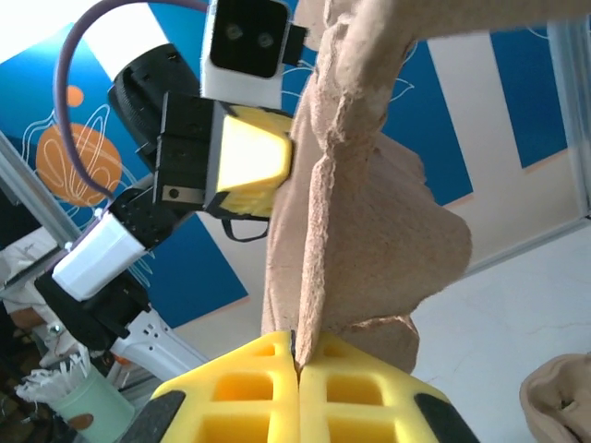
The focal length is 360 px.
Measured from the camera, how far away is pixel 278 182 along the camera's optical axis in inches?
6.00

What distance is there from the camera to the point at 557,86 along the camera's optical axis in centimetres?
68.9

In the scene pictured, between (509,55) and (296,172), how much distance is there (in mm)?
711

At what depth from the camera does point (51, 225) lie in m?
0.732

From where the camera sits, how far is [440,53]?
0.653 metres

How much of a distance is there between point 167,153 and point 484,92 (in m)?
0.680

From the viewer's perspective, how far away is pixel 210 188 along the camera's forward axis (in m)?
0.180

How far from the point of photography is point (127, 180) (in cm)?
70.8

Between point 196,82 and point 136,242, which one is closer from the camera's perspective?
point 196,82

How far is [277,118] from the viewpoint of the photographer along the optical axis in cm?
18.8

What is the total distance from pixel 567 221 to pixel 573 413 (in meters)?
0.528

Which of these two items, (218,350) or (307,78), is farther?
(218,350)

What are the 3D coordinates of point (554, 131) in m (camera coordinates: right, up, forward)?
(0.527, 0.182, 0.726)

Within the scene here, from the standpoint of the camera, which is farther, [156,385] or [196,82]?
[156,385]

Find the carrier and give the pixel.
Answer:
(369,232)

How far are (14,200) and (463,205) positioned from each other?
36.29 inches

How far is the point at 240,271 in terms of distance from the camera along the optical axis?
798mm

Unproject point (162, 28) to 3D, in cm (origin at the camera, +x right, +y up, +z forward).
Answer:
(-22.3, 32.8, 61.0)
